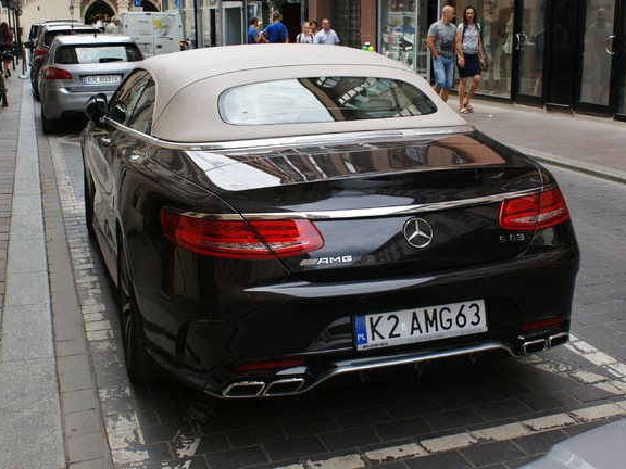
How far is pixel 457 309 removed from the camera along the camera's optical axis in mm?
3633

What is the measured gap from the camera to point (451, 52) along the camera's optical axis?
15.8 m

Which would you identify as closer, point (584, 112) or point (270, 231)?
point (270, 231)

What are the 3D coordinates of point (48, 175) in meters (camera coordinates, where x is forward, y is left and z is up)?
(10.84, 3.23, 0.72)

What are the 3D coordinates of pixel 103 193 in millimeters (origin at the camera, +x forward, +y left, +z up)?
(5499, 1295, 252)

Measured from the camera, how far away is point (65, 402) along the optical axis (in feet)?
13.8

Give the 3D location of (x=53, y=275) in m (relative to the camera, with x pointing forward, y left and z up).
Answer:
(6.44, 1.88, -0.30)

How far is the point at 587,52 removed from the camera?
15254mm

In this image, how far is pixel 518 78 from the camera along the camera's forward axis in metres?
17.4

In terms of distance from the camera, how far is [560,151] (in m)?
11.8

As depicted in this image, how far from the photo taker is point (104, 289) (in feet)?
20.1

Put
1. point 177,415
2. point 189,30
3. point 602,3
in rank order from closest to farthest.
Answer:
point 177,415
point 602,3
point 189,30

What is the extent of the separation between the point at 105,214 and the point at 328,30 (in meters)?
16.5

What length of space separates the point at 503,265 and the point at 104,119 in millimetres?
3402

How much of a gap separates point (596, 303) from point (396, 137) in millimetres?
2124

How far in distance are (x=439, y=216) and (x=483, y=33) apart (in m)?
16.1

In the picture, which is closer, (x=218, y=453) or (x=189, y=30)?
(x=218, y=453)

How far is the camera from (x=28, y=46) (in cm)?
2375

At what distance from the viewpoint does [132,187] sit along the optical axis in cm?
434

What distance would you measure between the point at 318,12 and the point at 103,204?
24.5 metres

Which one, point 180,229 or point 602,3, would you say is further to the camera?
point 602,3

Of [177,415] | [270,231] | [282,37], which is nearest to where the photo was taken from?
[270,231]

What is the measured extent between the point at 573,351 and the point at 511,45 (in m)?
13.8
